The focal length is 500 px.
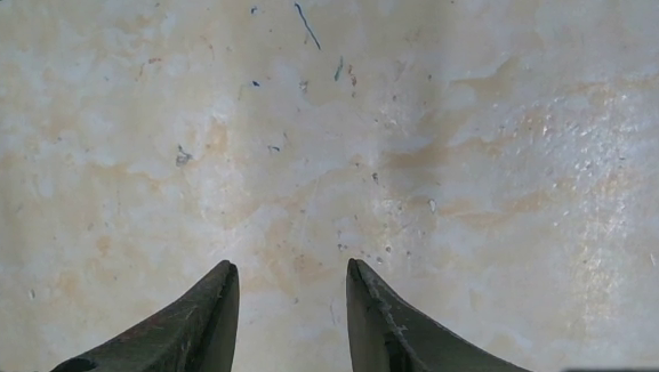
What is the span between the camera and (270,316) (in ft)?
0.92

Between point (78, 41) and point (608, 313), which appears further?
point (78, 41)

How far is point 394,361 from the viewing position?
0.08 metres

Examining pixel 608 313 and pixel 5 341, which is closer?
pixel 608 313

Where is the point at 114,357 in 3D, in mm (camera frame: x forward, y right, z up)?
(74, -33, -27)

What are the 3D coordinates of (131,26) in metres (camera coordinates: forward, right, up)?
(0.267, -0.108, 0.087)

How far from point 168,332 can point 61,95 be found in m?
0.26

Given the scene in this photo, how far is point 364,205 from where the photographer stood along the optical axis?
24.8 centimetres

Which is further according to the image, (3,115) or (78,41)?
(3,115)

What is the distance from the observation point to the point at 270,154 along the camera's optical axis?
0.26m

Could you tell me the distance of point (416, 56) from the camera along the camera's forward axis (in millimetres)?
225

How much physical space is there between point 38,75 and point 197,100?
4.46 inches

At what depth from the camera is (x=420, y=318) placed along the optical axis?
0.10m

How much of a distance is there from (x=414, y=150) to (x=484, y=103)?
0.04 m

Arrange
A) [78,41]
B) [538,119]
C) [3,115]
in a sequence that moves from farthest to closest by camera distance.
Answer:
[3,115] → [78,41] → [538,119]

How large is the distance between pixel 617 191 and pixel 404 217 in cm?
9.1

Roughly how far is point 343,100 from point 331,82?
0.01 metres

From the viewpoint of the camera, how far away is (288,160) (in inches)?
10.05

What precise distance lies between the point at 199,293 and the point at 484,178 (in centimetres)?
15.7

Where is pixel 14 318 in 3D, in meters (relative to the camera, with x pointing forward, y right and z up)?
(0.351, -0.235, -0.099)

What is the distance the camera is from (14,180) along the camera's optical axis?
1.049 feet

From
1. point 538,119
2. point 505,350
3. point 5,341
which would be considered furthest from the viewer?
point 5,341

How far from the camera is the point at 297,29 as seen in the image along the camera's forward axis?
0.24 meters
